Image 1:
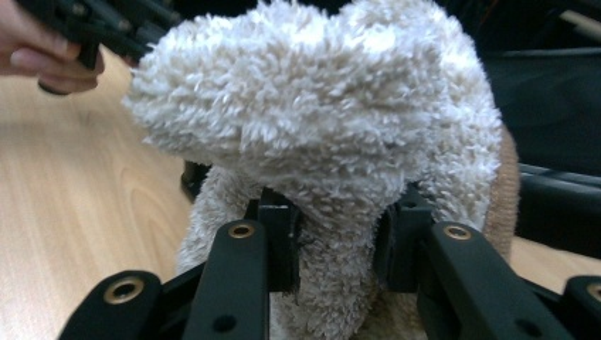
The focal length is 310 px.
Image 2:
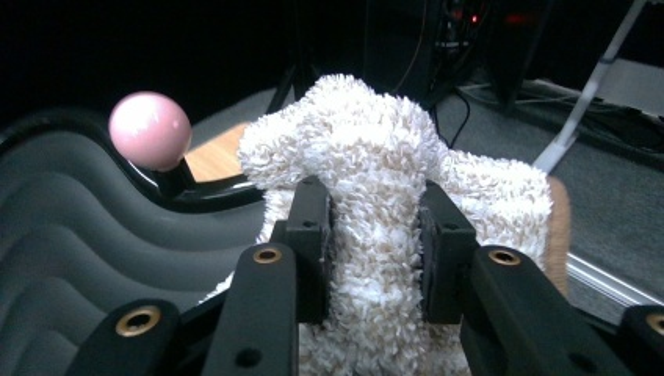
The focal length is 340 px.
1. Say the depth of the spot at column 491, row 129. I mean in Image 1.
Roughly 9.6 cm from the viewpoint.
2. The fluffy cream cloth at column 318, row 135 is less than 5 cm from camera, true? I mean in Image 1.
No
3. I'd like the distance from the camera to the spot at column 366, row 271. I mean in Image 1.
I'd say 9.1 cm.
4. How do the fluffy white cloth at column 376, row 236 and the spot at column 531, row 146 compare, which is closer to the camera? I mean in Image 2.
The fluffy white cloth at column 376, row 236 is nearer the lens.
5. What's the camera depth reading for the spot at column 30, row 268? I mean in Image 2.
18.0 cm or so.
